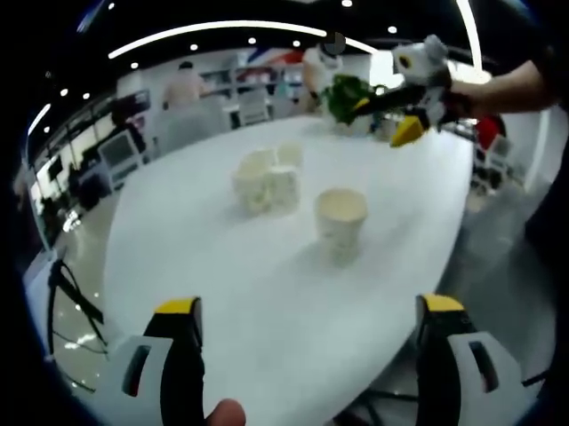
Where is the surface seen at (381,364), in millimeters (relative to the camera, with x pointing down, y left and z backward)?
(167, -88, -155)

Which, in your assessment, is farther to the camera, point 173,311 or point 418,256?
point 418,256

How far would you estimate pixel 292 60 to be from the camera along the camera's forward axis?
4.169 metres

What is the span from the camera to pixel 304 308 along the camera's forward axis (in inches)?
8.69

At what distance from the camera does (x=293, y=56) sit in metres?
4.108

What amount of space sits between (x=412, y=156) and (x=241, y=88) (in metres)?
5.017

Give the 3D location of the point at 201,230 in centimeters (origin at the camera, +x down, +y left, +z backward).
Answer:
(2.4, 20.6, -33.7)

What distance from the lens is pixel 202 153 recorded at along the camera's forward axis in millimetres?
731

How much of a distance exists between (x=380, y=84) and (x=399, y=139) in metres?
0.779

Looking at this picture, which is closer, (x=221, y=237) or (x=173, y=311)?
(x=173, y=311)

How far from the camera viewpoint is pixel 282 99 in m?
2.388

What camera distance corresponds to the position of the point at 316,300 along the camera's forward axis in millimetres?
229

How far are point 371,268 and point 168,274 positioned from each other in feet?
1.089

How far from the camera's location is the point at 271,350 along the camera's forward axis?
6.96 inches

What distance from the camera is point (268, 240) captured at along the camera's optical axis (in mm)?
316

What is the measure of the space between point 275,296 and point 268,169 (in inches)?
8.76

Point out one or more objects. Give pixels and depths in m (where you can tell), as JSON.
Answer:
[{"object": "green plant", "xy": [342, 93], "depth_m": 0.690}, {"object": "lone white paper cup", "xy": [340, 217]}, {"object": "white table", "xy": [222, 266], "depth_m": 0.272}]
